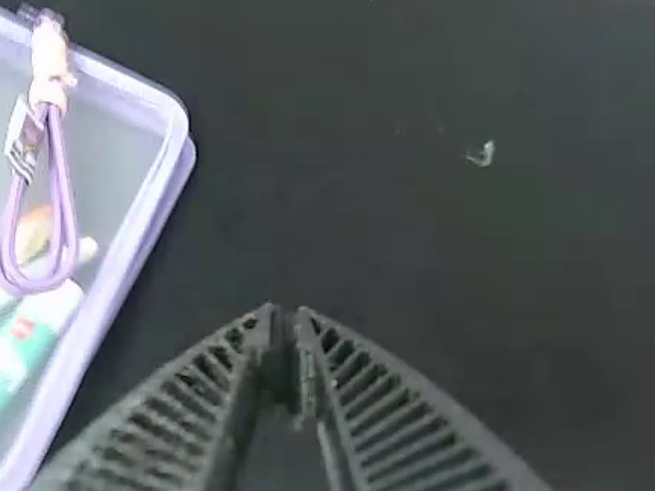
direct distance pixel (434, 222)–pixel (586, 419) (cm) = 12.2
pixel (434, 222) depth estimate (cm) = 37.1
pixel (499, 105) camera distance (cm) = 42.1
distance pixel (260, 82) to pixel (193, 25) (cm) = 5.7
